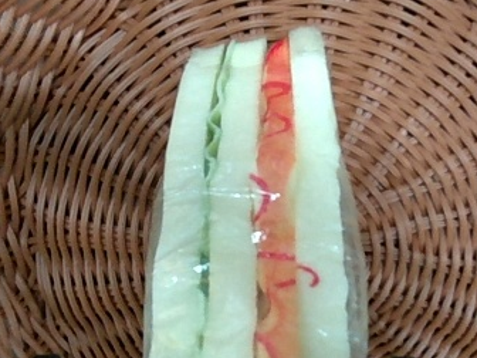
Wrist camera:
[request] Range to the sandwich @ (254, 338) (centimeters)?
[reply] 12.7 cm
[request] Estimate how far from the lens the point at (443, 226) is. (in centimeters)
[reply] 20.5 cm
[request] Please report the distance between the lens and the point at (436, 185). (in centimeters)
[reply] 20.2 cm
